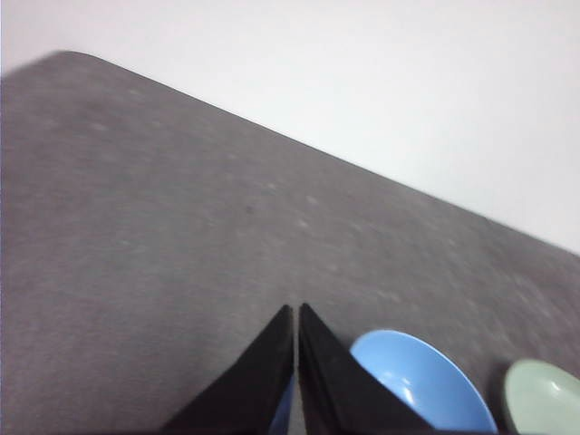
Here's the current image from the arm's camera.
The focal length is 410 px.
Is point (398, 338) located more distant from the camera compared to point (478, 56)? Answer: no
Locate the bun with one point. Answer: I don't see the bun anywhere in the frame.
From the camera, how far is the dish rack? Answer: I can't see the dish rack here.
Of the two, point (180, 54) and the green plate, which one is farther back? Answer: point (180, 54)
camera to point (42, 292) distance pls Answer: about 31.6 centimeters
